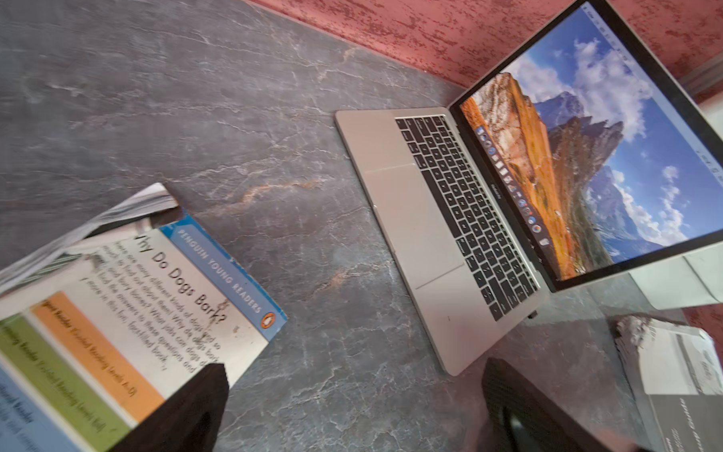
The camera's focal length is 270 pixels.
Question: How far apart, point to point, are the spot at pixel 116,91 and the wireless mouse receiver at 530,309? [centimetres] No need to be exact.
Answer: 50 cm

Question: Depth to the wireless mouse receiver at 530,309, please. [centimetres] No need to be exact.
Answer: 35 cm

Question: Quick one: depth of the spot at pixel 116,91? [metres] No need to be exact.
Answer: 0.24 m

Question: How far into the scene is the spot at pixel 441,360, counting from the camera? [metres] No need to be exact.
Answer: 0.27 m

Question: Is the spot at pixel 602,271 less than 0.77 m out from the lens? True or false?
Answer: true

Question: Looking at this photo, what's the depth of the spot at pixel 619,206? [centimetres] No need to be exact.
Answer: 33 cm

